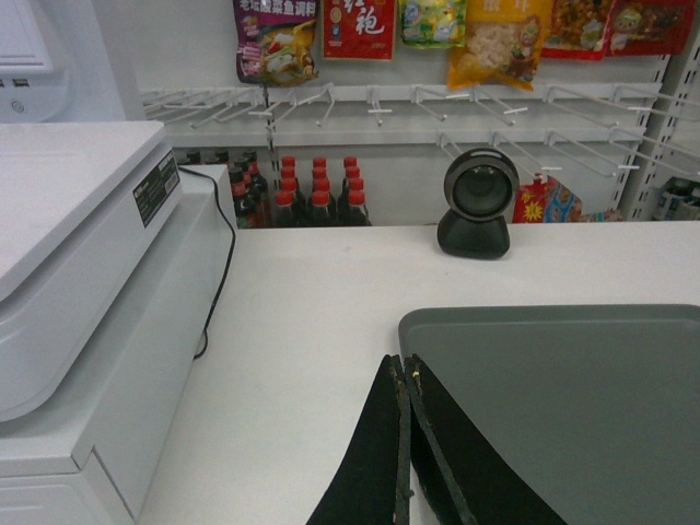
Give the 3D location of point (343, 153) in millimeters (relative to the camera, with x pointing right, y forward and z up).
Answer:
(-40, 1030, 277)

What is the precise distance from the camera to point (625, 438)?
1.161 ft

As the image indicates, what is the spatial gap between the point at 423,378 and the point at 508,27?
0.966 metres

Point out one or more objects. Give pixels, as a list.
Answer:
- black cable (224, 277)

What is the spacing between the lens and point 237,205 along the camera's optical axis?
91.5 centimetres

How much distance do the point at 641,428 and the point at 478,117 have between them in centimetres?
79.9

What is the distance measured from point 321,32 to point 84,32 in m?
0.541

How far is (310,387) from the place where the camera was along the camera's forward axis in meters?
0.401

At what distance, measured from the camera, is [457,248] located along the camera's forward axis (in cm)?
58.1

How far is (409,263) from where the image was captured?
575 millimetres

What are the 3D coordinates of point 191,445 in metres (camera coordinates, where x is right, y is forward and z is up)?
(-0.133, 0.349, -0.136)

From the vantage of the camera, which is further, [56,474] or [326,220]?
[326,220]

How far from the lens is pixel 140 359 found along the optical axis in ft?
0.987

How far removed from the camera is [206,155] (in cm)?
100.3

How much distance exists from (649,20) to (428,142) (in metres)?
0.484

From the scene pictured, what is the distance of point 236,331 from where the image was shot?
0.461 meters

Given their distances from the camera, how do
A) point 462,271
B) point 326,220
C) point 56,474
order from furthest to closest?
point 326,220
point 462,271
point 56,474

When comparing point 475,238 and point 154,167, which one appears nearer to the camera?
point 154,167
